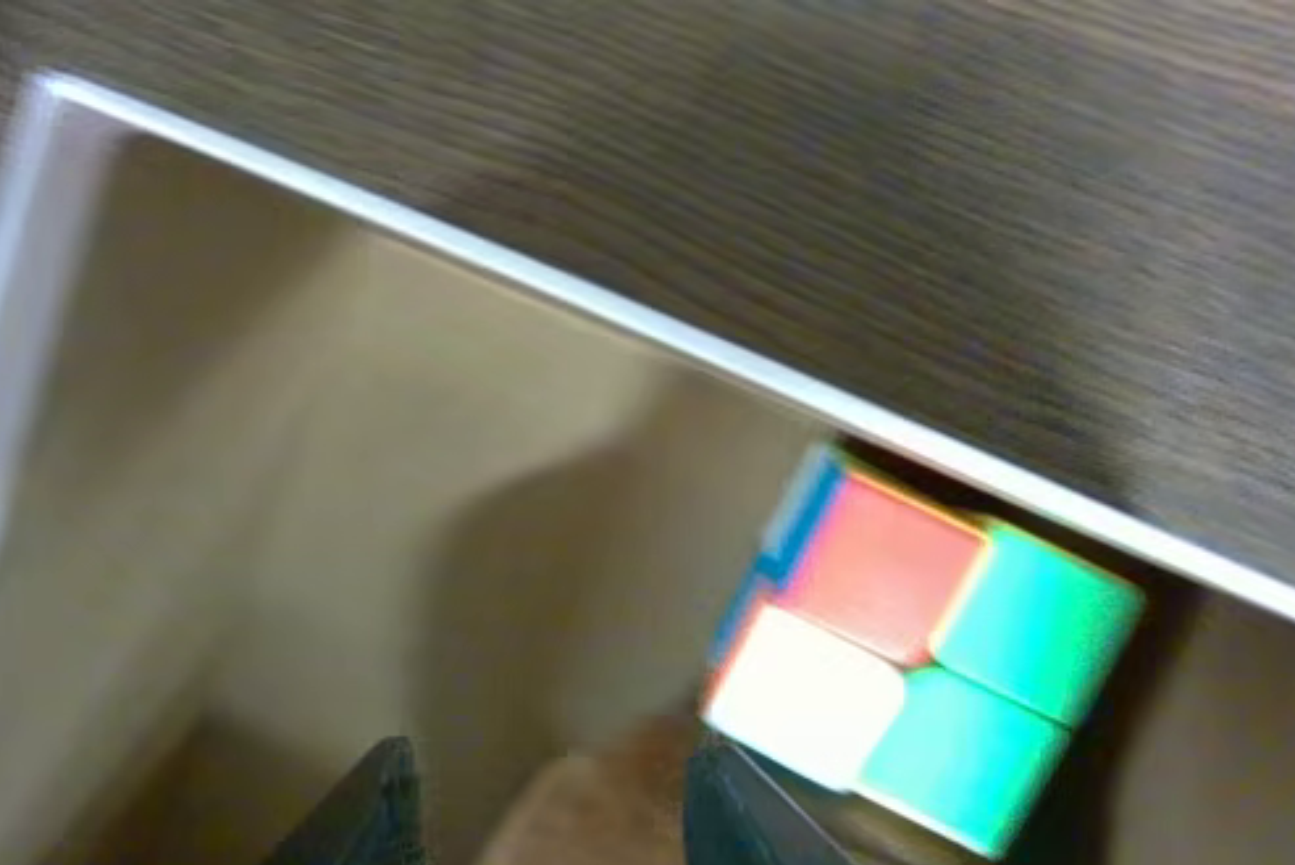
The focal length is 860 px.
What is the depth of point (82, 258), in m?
0.12
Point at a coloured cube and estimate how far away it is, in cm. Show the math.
Pixel: (1031, 640)
Edge pixels: (973, 593), (1112, 661)
Span in the image = sqrt((1112 - 973)^2 + (661 - 593)^2) = 155 px
Physical span: about 2.5 cm
Distance from the camera = focal length * physical span / span in the image = 860 * 2.5 / 155 = 13.9 cm
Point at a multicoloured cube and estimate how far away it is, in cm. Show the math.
Pixel: (920, 642)
Edge pixels: (750, 571), (1067, 730)
Span in the image = sqrt((1067 - 750)^2 + (730 - 571)^2) = 355 px
Physical span: about 5.7 cm
Distance from the camera = focal length * physical span / span in the image = 860 * 5.7 / 355 = 13.8 cm
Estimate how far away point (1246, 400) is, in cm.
17.4
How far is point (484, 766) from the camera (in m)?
0.21
